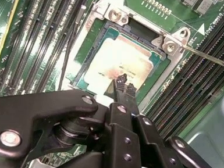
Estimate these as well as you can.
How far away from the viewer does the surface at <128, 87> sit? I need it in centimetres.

Approximately 16.0 centimeters.

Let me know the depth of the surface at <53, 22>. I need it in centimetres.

Approximately 16.3 centimeters.

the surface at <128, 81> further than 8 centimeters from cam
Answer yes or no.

Yes.

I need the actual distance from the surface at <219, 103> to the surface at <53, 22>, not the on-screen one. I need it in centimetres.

Approximately 14.9 centimeters.

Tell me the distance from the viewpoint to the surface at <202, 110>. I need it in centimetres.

Approximately 20.1 centimeters.

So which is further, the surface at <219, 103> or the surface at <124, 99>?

The surface at <219, 103>.

